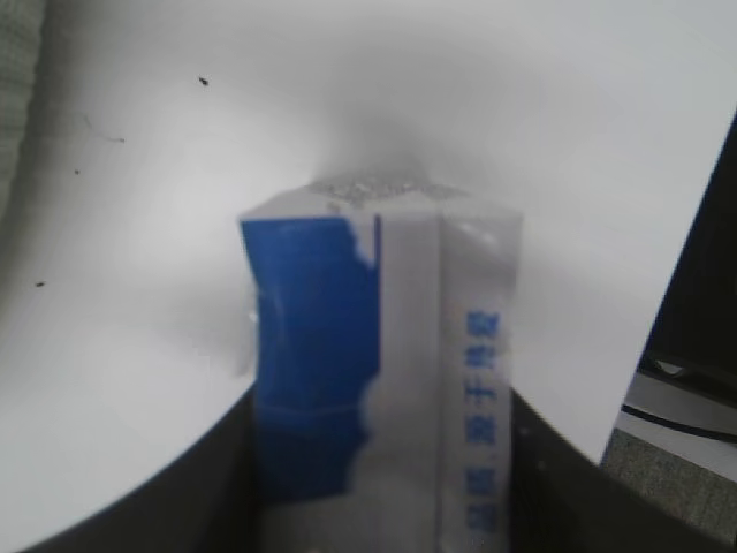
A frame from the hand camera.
<question>What is the distance between the camera and point x=705, y=105?</question>
<answer>approximately 17.2 centimetres</answer>
<question>How much distance separates the camera from point x=71, y=159?</question>
<answer>approximately 15.3 centimetres</answer>
<question>If I'm looking through this camera, how far away is point x=258, y=82?</question>
<answer>approximately 15.6 centimetres</answer>
<question>In terms of depth, which comes first from the camera: point x=488, y=498 or point x=460, y=77?</question>
<answer>point x=488, y=498</answer>
<question>At what distance from the camera does point x=441, y=181 appear?</question>
<answer>approximately 16.5 centimetres</answer>
<question>Give me the depth of point x=149, y=67.</question>
<answer>approximately 15.2 centimetres</answer>
<question>How far is it from point x=149, y=67 over to point x=460, y=77?</question>
<answer>approximately 8.5 centimetres</answer>
